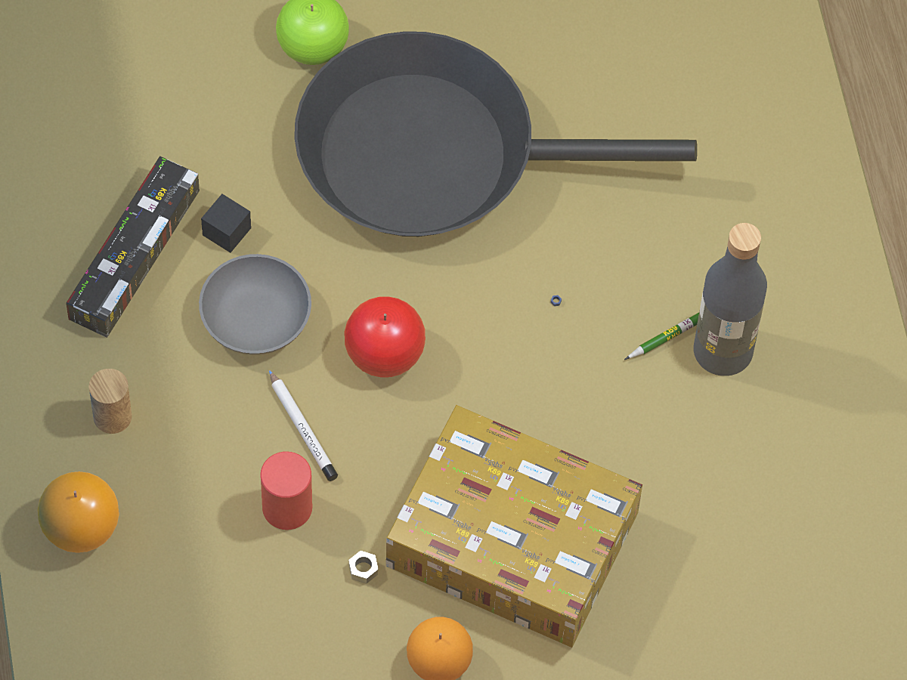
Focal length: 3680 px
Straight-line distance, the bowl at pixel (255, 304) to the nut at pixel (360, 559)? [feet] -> 1.0 feet
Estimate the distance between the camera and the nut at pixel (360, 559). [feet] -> 11.6 feet
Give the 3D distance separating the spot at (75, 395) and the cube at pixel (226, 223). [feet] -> 0.8 feet
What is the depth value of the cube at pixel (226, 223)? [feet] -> 12.0 feet
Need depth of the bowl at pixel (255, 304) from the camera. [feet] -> 12.0 feet
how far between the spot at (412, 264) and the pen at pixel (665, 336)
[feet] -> 0.9 feet
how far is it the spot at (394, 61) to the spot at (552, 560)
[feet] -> 2.0 feet
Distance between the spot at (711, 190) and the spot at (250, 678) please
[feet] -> 2.3 feet
